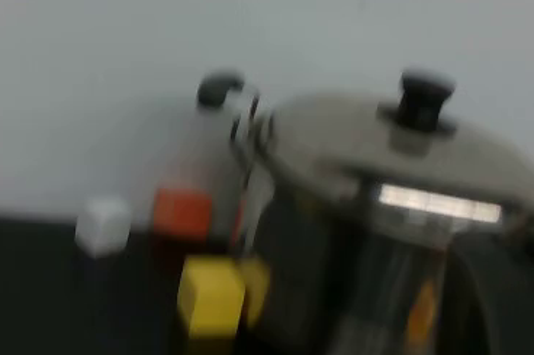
[INFO] the red block span across: 5.0cm
[INFO] depth of the red block: 76.0cm
[INFO] the covered pot distance from viewpoint: 56.8cm
